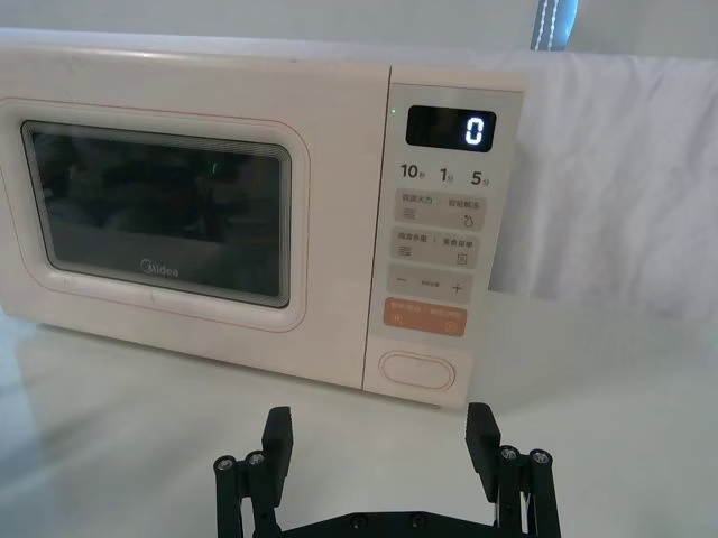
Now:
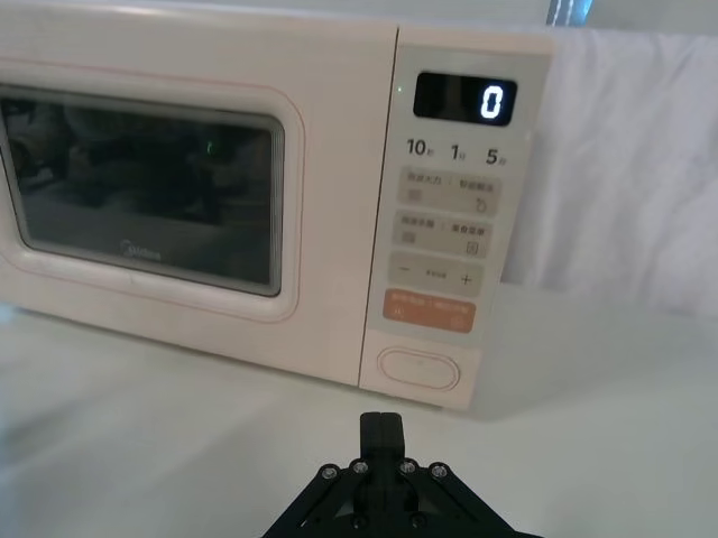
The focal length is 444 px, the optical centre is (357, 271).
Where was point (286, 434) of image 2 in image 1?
[297, 434]
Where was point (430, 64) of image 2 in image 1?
[419, 99]
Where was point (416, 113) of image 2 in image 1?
[408, 142]
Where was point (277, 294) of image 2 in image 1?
[286, 305]
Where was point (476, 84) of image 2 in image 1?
[460, 116]
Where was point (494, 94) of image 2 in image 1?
[476, 124]
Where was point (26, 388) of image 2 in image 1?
[56, 397]
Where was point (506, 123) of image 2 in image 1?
[487, 149]
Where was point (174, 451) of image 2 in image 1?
[195, 450]
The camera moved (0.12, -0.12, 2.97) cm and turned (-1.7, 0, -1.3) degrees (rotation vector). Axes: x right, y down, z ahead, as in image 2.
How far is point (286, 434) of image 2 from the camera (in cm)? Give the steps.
Match in image 1: (297, 434)
Lens distortion: small
With the camera's turn undone = (297, 434) rotated by (1.7, 0, 1.3) degrees = (294, 418)
Shift in y = 418 - 434 = -16 px
Pixels from centre = 418 - 271 = 147 px
Depth = (focal length · move down - pixels from centre · move ahead) / shift = (444 · (-0.12) - 147 · 2.97) / (-16) = (-53.28 - 436.59) / (-16) = -489.87 / (-16) = 30.6 cm
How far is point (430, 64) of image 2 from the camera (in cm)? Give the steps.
Match in image 1: (419, 99)
Lens distortion: small
With the camera's turn undone = (419, 99) rotated by (1.7, 0, 1.3) degrees = (424, 85)
Shift in y = 85 - 64 = 21 px
Pixels from centre = 85 - 271 = -186 px
Depth = (focal length · move down - pixels from centre · move ahead) / shift = (444 · (-0.12) - (-186) · 2.97) / 21 = (-53.28 - (-552.42)) / 21 = 499.14 / 21 = 23.8 cm
